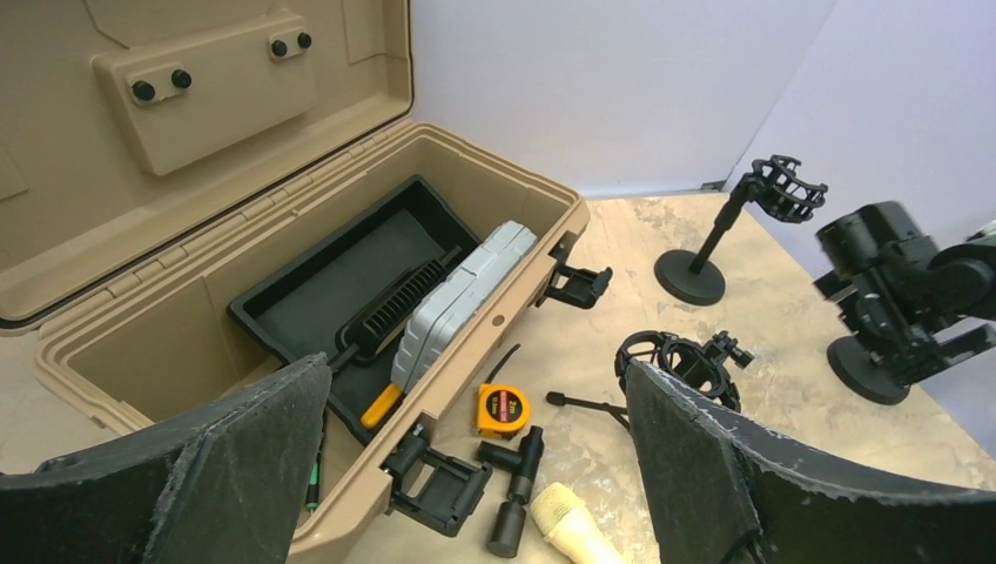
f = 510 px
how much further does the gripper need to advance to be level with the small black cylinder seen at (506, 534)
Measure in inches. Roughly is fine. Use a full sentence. Along the gripper's pointing direction, the small black cylinder seen at (506, 534) lies ahead of the fingertips by 2 inches.
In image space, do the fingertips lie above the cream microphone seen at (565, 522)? Yes.
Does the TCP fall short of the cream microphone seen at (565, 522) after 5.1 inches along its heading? No.
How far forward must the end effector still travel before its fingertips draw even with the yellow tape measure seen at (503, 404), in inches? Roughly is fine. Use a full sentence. The gripper's remaining advance to be level with the yellow tape measure seen at (503, 404) is 7 inches.
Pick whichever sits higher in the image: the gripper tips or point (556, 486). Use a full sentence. The gripper tips are higher in the image.
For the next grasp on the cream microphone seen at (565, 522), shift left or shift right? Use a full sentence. Measured against the claw, the cream microphone seen at (565, 522) lies right.
